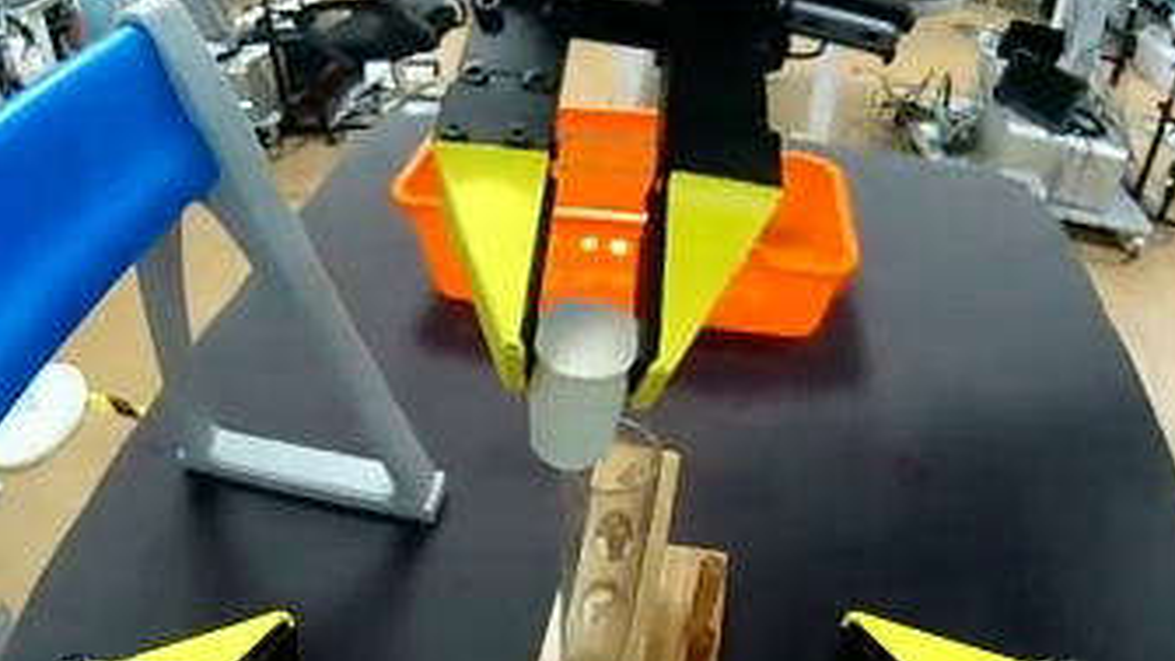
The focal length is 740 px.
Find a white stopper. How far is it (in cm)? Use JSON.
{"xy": [585, 337], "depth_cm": 12.7}
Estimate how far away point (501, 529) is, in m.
0.378
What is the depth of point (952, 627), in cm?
31.9
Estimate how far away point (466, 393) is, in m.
0.450
